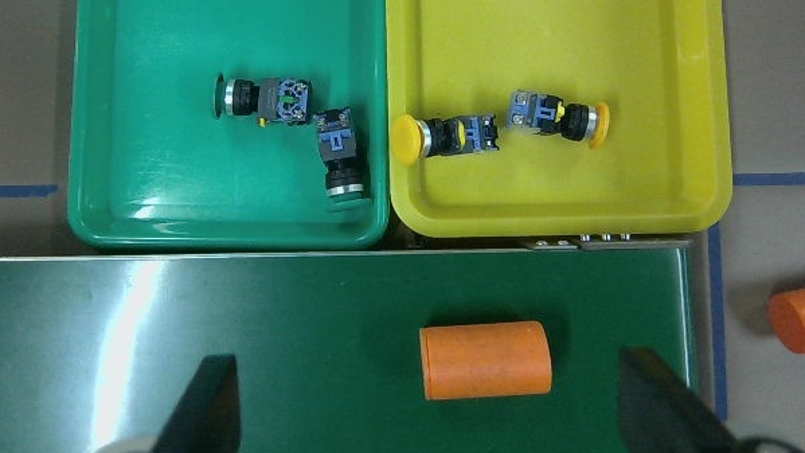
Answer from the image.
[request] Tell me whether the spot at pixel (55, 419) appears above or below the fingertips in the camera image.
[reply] below
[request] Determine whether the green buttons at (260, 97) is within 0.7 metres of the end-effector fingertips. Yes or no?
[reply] yes
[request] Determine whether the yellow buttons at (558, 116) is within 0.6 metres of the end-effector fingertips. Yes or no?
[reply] yes
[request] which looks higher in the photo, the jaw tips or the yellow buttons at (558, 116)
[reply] the yellow buttons at (558, 116)
